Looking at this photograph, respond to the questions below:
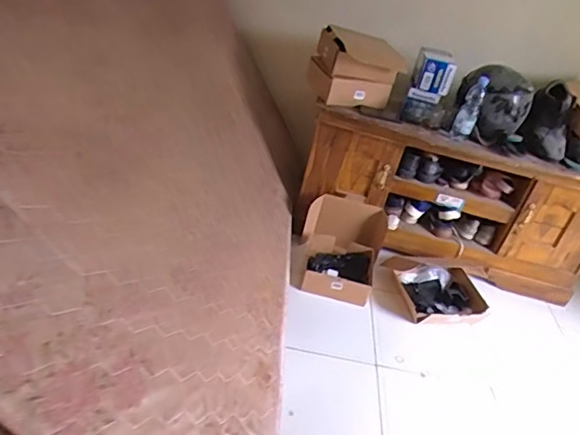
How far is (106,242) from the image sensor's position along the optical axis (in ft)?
3.037

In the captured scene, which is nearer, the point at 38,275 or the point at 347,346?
the point at 38,275

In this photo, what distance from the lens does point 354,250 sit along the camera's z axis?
194.0 cm

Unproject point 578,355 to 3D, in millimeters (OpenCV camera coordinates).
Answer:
(1039, 498, 1821)

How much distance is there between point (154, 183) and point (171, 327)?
0.393 m

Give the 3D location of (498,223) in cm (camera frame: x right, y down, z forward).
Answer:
(80.1, 2.4, 193.9)

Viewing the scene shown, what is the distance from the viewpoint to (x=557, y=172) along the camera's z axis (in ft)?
5.754

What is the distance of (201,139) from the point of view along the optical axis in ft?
5.010

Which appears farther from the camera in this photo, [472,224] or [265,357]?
[472,224]

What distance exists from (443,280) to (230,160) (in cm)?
92.6

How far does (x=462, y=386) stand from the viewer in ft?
5.371

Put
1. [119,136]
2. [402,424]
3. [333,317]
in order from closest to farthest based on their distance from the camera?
[119,136], [402,424], [333,317]

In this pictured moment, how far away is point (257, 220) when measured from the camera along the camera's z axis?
1.802 metres

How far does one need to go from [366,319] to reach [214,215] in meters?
0.697

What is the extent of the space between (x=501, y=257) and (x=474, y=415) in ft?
2.160

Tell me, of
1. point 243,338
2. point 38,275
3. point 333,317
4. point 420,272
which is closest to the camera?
point 38,275

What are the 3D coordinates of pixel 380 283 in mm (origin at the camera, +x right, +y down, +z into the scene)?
(337, 243, 1872)

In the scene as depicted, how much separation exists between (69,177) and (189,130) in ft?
1.853

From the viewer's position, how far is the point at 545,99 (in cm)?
168.8

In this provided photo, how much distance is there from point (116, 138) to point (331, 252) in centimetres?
106.8

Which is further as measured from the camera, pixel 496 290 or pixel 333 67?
pixel 496 290

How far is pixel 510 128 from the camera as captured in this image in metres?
1.760

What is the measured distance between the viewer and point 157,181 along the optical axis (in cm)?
127.6
